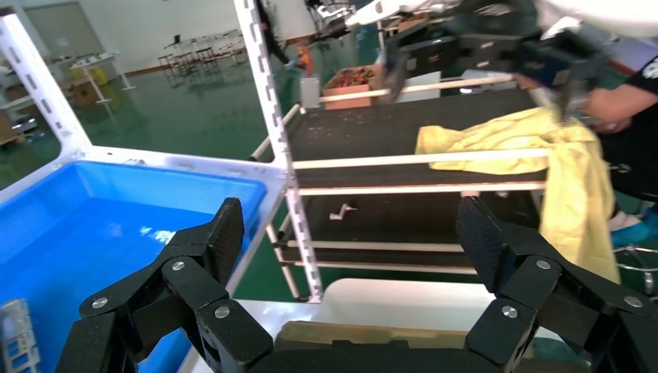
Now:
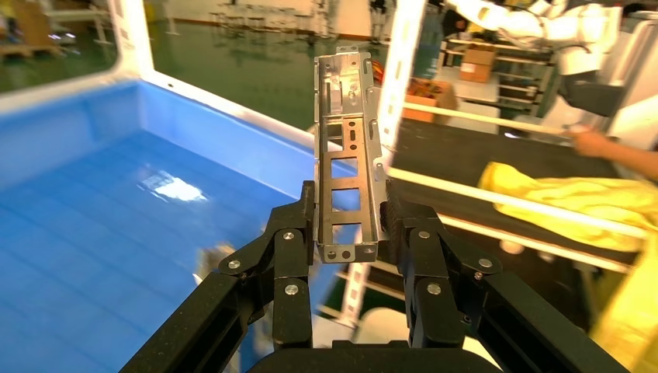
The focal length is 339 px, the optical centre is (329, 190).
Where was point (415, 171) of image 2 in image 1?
[356, 156]
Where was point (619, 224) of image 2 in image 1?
[525, 149]
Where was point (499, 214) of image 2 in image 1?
[433, 171]
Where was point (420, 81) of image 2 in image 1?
[355, 69]
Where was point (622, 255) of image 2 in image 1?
[537, 174]
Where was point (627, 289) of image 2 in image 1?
[547, 202]
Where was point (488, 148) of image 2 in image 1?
[423, 114]
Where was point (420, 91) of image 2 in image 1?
[355, 80]
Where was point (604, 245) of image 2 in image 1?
[521, 171]
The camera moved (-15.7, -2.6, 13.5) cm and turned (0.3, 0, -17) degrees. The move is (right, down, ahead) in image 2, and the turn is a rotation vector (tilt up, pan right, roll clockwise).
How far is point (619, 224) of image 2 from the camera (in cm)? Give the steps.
Same point in image 1: (525, 149)
Lens distortion: small
Without the rotation = (525, 149) rotated by (-0.3, 0, 17) degrees = (528, 210)
Parallax in x = 528 - 619 = -91 px
Pixels from centre = 528 - 329 = 199 px
Depth = (focal length * move right - pixels from centre * move ahead) / parallax = (339 * (-15.7) - 199 * 13.5) / (-91) = (-5322.3 - 2686.5) / (-91) = -8008.8 / (-91) = 88.0 cm
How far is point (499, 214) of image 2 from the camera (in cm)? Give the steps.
Same point in image 1: (433, 171)
Lens distortion: small
Without the rotation = (433, 171) rotated by (-0.3, 0, 17) degrees = (434, 204)
Parallax in x = 434 - 499 = -65 px
Pixels from centre = 434 - 329 = 105 px
Depth = (focal length * move right - pixels from centre * move ahead) / parallax = (339 * (-15.7) - 105 * 13.5) / (-65) = (-5322.3 - 1417.5) / (-65) = -6739.8 / (-65) = 103.7 cm
